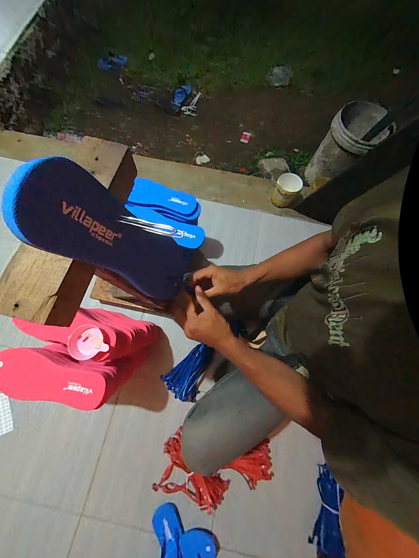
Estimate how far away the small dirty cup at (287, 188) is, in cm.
96.5
